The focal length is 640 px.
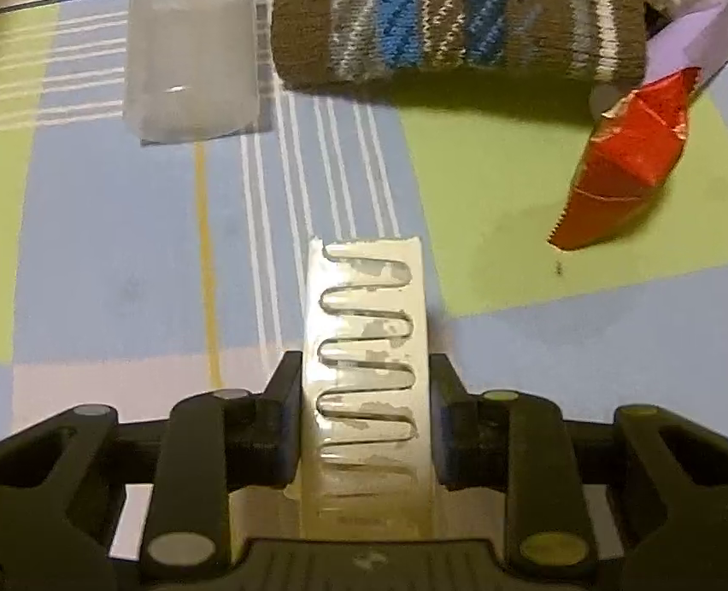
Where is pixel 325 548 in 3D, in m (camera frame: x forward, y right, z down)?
(0.065, -0.004, 0.027)

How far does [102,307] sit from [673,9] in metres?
0.254

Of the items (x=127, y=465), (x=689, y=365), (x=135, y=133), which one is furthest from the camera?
(x=135, y=133)

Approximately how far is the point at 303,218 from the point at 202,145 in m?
0.049

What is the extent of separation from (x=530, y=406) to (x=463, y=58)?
147mm

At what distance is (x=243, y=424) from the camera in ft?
0.344

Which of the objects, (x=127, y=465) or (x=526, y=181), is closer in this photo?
(x=127, y=465)

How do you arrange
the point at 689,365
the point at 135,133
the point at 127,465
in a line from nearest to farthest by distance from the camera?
the point at 127,465
the point at 689,365
the point at 135,133

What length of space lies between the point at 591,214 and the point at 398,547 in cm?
16.2

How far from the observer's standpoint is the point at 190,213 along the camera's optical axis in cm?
21.6

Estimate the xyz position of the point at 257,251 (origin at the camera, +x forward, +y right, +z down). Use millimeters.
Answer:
(213, -36, -15)

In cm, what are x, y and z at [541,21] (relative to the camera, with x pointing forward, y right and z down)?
(19.8, 6.1, -9.3)

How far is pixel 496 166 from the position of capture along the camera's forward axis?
0.757 ft

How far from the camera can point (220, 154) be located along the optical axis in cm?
22.5

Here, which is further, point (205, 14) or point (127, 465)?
point (205, 14)

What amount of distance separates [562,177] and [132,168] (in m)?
0.161

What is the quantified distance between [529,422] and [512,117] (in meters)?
0.174

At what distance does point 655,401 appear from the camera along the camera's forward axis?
0.649 ft

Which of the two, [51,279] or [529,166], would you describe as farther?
[529,166]

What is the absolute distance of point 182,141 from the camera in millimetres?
226

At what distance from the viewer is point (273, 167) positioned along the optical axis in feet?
0.739

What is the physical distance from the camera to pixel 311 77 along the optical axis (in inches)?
8.86

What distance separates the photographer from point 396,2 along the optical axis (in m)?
0.206
